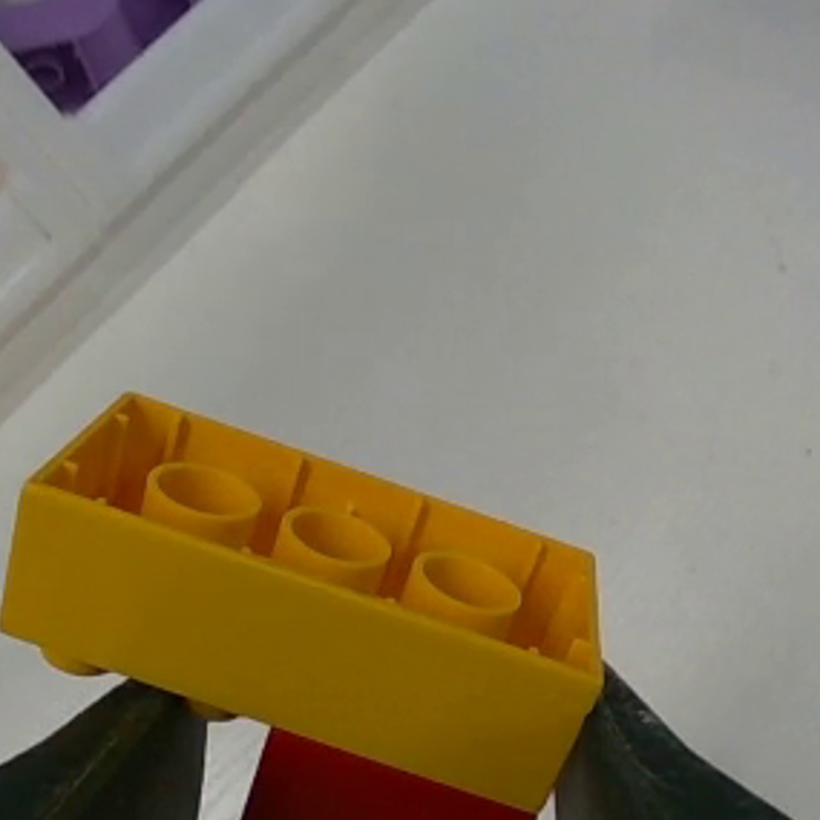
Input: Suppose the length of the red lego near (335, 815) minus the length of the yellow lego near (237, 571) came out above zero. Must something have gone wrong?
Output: Yes
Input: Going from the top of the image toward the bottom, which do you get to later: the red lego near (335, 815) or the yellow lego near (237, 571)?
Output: The red lego
